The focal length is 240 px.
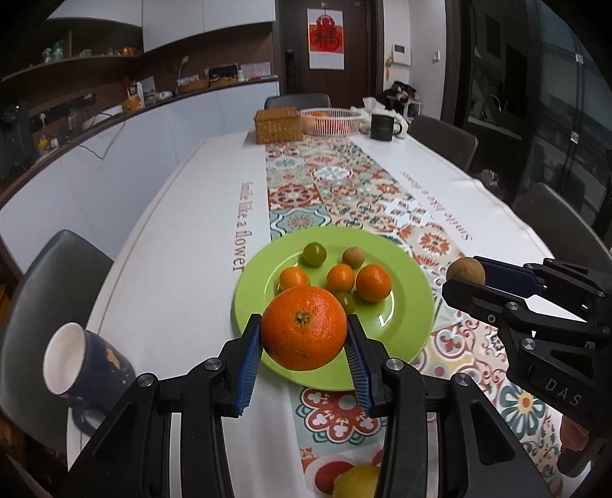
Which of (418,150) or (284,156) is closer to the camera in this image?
(284,156)

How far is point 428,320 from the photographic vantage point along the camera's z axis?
0.689 feet

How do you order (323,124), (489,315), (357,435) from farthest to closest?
(323,124)
(357,435)
(489,315)

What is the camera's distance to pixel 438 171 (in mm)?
548

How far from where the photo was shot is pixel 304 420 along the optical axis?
16.9 cm

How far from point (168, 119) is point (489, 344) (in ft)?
6.720

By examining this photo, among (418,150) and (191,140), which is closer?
(418,150)

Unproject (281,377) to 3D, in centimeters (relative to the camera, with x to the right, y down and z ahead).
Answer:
(-2.0, 10.8, 19.9)

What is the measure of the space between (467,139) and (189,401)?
2.892 ft

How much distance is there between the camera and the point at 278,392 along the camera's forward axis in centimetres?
18.9

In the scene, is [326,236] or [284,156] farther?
[284,156]

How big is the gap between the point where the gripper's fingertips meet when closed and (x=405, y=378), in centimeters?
7.3

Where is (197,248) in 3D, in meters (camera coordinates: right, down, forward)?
(-0.163, -0.018, 0.337)

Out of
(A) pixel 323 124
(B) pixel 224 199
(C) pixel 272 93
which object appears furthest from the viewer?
(C) pixel 272 93

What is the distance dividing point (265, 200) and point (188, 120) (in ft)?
5.160

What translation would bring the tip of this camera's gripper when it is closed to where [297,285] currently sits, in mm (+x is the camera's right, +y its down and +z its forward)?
(-5, -9, 111)

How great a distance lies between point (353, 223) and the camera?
36.4 centimetres

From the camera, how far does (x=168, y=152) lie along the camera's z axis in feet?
4.551

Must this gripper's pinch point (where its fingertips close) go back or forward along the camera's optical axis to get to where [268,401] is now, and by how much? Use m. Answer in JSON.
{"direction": "forward", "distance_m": 0.052}

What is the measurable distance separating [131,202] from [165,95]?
1.049 meters

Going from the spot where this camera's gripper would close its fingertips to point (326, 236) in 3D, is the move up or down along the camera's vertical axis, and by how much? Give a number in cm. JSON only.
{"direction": "up", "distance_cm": 6.6}

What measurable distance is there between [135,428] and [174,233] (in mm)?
390

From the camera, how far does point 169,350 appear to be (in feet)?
0.709

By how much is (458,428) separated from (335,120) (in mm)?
866

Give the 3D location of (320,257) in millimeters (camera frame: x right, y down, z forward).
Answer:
(20, -4, 279)

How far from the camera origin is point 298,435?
6.25 inches

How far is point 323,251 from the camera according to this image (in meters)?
0.283
